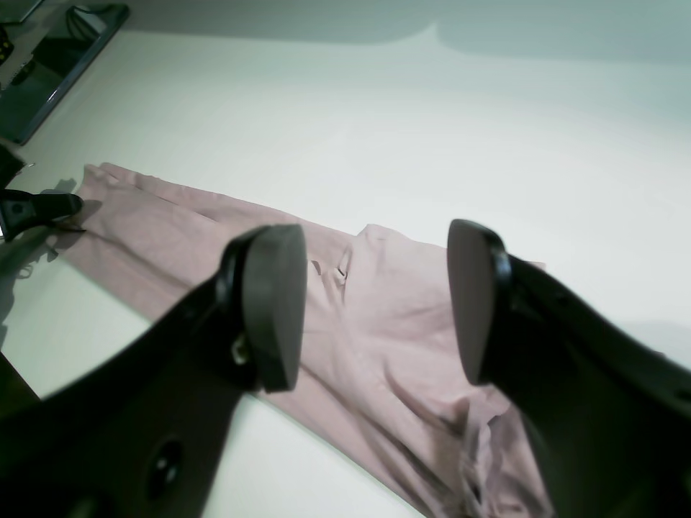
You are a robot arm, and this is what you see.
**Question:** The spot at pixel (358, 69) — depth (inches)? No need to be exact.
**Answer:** 17 inches.

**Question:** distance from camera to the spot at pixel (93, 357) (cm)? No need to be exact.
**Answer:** 39 centimeters.

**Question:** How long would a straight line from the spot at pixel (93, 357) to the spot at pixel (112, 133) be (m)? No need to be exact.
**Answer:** 0.27 meters.

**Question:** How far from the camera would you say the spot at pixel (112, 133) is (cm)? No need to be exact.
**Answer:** 50 centimeters.

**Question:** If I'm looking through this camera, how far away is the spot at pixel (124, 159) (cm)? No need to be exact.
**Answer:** 48 centimeters.

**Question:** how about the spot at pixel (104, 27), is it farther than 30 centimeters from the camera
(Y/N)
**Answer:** Y.

